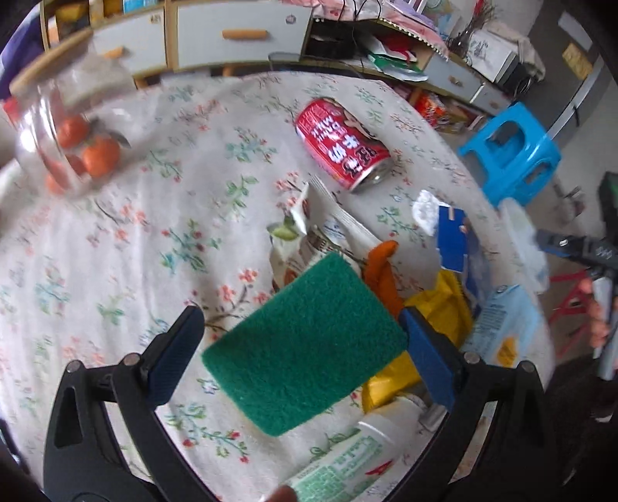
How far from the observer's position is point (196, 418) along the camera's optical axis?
0.325 feet

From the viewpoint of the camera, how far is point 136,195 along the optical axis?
15.0 centimetres

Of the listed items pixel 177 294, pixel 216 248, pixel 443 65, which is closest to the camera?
pixel 177 294

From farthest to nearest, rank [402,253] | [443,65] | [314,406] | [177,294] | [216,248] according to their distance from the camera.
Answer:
1. [443,65]
2. [402,253]
3. [216,248]
4. [177,294]
5. [314,406]

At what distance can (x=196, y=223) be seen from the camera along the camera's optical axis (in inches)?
6.08

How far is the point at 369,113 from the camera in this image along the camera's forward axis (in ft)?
0.89

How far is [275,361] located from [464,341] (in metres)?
0.13

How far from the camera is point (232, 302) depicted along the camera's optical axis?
0.14m

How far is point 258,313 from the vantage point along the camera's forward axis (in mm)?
98

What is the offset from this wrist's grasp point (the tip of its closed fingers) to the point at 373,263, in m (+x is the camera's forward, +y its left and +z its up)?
(0.018, -0.048, 0.022)

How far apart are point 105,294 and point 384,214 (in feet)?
0.74

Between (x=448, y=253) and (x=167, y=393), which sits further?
(x=448, y=253)

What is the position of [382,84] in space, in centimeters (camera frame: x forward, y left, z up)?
(33.8, -14.8, 28.4)

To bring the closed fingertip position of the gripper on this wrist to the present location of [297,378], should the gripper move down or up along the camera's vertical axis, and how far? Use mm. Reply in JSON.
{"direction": "down", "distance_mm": 24}

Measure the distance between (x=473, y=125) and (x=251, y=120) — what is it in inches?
64.43

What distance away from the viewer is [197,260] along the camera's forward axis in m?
0.14

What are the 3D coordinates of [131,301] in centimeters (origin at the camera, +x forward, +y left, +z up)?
(12.0, 10.7, -3.7)

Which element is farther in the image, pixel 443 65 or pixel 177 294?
pixel 443 65

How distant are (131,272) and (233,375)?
9.6cm

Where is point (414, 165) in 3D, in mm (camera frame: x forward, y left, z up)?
(243, -132, 90)

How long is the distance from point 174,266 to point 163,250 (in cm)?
1.5

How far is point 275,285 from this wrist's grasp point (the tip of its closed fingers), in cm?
2.0

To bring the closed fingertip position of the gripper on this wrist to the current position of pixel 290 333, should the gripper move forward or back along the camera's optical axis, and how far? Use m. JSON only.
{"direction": "back", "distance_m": 0.036}

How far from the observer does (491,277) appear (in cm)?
19.8

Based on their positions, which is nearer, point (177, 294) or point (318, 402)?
point (318, 402)

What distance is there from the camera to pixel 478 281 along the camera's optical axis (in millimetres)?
148

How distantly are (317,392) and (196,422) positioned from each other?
7.7 cm
